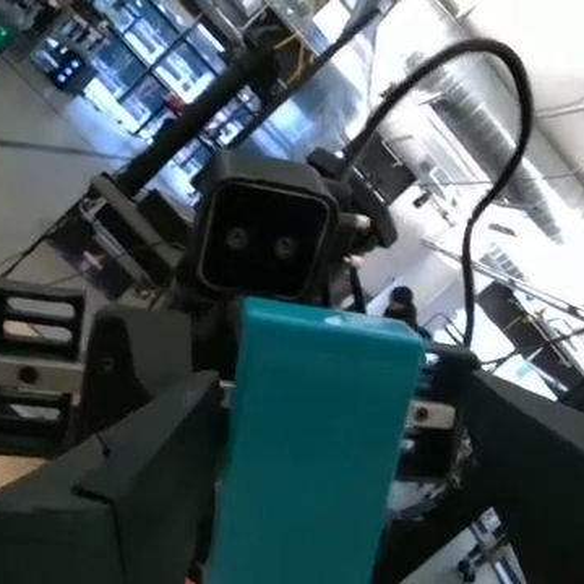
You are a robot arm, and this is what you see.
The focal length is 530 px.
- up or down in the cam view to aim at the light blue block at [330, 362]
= up
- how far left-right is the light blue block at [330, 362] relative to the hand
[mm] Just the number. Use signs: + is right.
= -4
